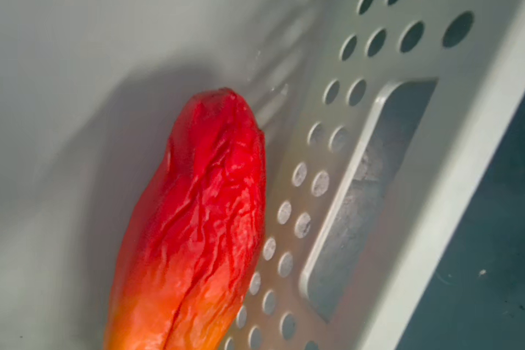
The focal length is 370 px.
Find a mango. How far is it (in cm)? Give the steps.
Position in the image: (186, 266)
Edges: (121, 248), (246, 292)
Span in pixels = sqrt((246 - 121)^2 + (292 - 248)^2) = 133 px
True span ≈ 4.6 cm
Depth = focal length * true span / span in pixels = 370 * 4.6 / 133 = 12.8 cm
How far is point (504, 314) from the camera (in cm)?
23.2
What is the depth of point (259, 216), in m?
0.129
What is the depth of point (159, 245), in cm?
12.0
